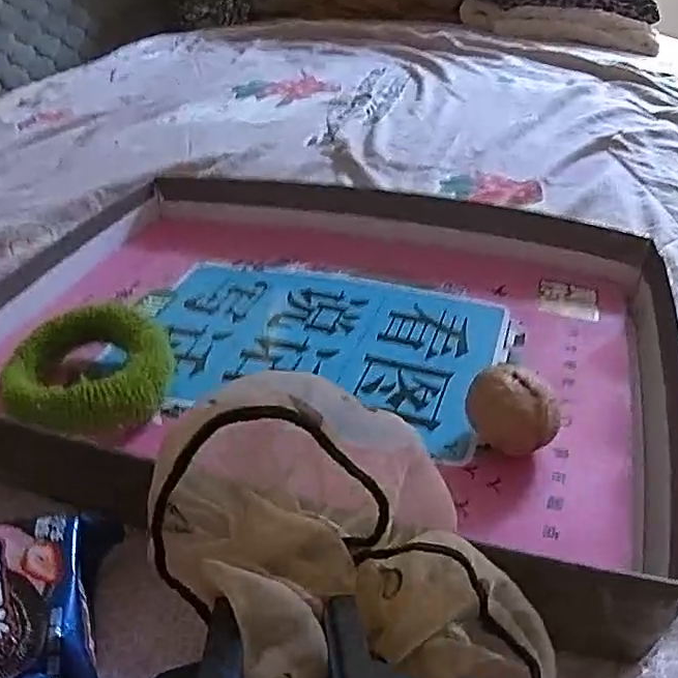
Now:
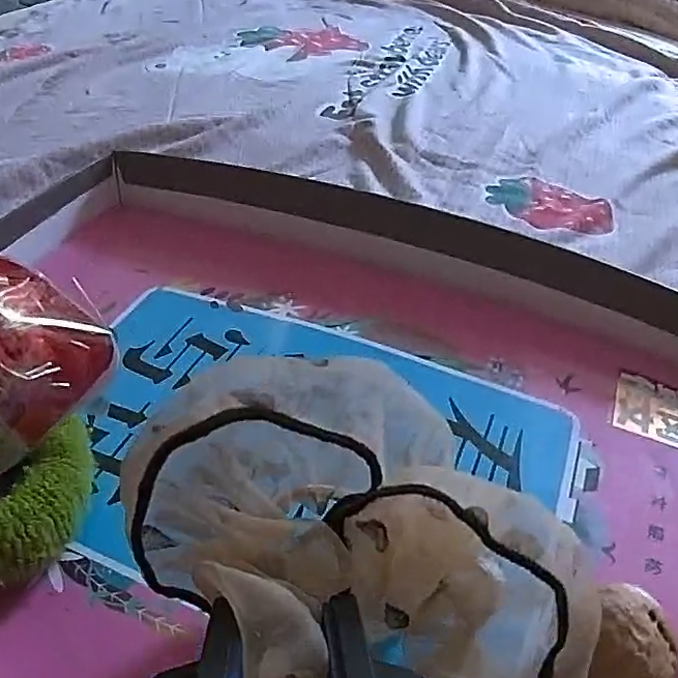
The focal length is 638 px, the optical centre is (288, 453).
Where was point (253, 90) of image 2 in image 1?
[250, 131]
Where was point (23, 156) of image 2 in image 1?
[77, 191]
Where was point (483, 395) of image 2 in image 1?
[438, 301]
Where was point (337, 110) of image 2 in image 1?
[320, 139]
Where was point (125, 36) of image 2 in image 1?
[137, 98]
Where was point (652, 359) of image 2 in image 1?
[568, 271]
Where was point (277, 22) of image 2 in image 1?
[263, 76]
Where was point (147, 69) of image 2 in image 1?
[162, 122]
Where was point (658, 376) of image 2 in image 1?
[572, 280]
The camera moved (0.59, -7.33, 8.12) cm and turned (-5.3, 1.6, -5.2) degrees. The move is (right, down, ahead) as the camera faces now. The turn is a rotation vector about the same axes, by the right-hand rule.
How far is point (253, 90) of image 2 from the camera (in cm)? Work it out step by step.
Match in image 1: (250, 131)
Lens distortion: too large to triangulate
Depth by eye ~ 38.1 cm
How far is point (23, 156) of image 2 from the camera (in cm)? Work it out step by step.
Match in image 1: (77, 191)
Lens distortion: too large to triangulate
Depth by eye ~ 32.9 cm
